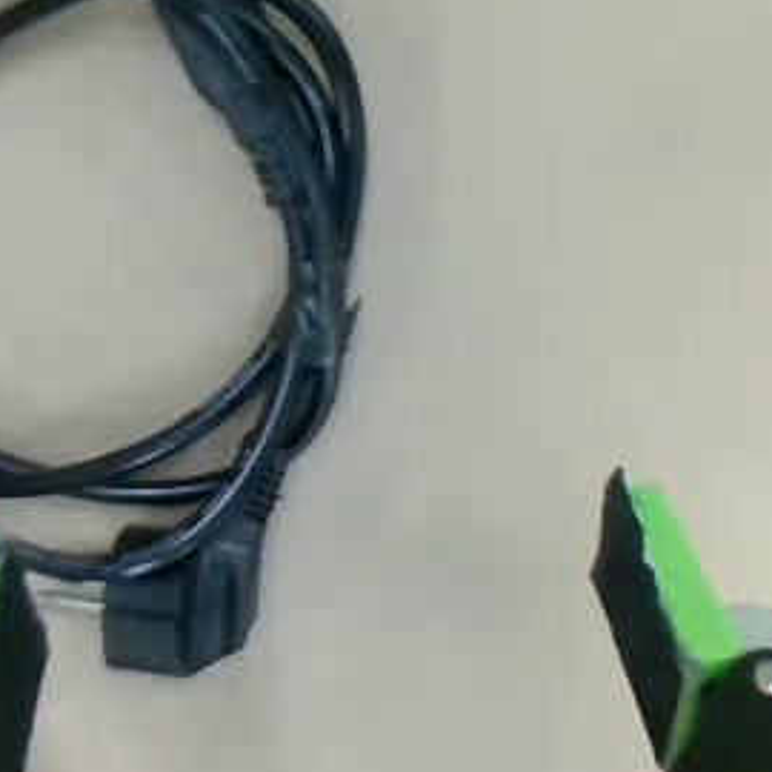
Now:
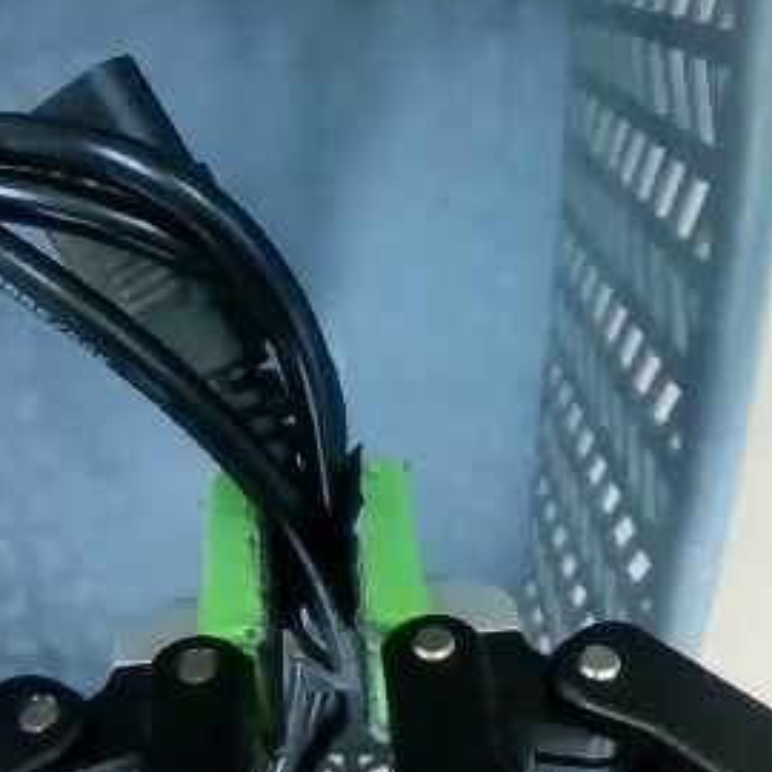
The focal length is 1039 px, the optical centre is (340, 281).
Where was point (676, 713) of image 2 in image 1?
on the gripper
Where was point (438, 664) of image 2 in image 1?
on the gripper
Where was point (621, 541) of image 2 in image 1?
out of view
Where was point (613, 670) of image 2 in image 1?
on the gripper
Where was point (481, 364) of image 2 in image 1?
out of view
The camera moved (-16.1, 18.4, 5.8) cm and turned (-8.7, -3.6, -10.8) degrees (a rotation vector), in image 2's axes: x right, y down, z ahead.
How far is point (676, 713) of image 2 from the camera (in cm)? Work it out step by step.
Match in image 1: it moves with the camera, so can't triangulate
Estimated depth ≈ 9.5 cm
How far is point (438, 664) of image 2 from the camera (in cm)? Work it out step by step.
Match in image 1: it moves with the camera, so can't triangulate
Estimated depth ≈ 10.3 cm
